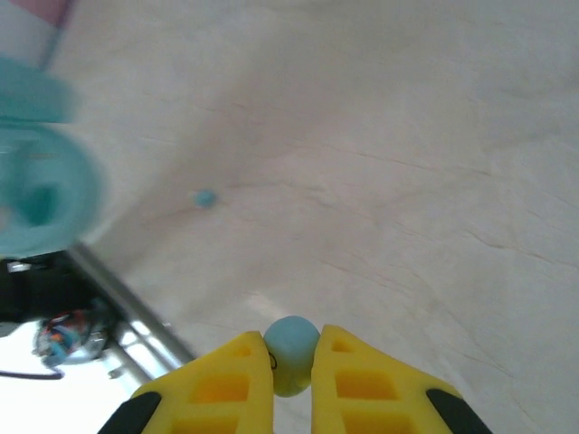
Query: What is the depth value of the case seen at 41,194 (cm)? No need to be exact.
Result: Approximately 10 cm.
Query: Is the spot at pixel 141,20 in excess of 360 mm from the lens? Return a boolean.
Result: True
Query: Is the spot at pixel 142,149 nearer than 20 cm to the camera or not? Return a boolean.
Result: False
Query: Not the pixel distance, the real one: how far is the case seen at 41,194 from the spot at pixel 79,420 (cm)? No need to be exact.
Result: Approximately 47 cm.
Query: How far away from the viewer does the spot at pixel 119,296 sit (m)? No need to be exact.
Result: Approximately 0.43 m.
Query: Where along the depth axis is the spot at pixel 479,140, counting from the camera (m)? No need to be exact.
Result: Approximately 0.27 m.
